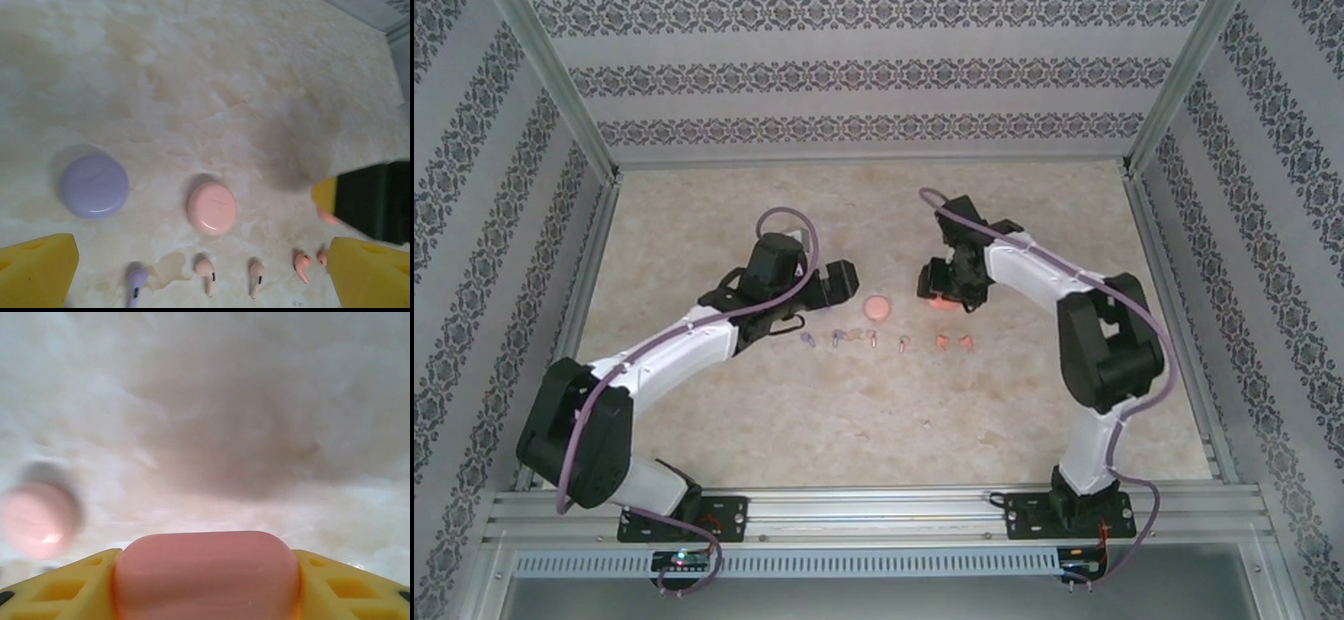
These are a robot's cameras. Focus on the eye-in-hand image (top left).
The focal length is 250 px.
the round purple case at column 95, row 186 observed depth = 18.5 cm
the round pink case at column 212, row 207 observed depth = 23.0 cm
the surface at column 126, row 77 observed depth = 24.0 cm
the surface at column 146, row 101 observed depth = 24.5 cm
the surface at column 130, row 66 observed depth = 24.5 cm
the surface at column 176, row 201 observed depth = 23.5 cm
